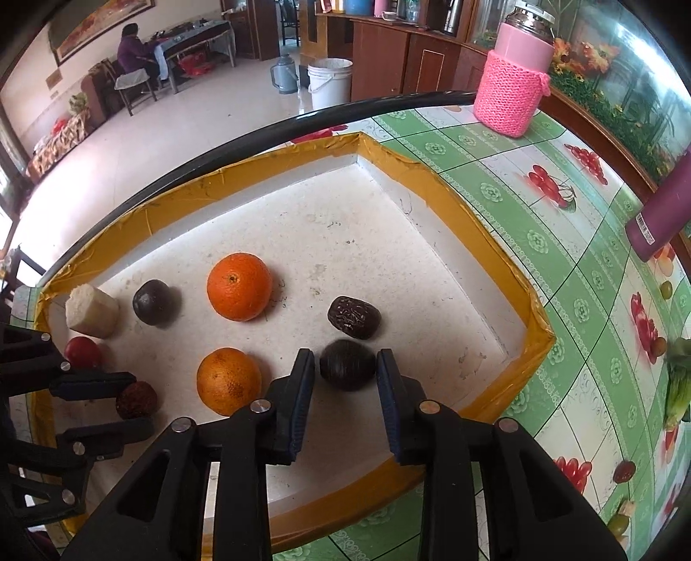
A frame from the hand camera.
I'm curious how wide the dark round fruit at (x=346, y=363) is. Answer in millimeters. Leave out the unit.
26
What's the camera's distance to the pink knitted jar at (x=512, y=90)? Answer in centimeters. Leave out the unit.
18.3
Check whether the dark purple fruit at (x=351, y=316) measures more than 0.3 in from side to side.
Yes
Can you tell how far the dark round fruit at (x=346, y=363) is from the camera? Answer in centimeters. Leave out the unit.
11.6
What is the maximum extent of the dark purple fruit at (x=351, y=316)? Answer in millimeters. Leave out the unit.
25
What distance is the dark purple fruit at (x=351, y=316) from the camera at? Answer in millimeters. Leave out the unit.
125
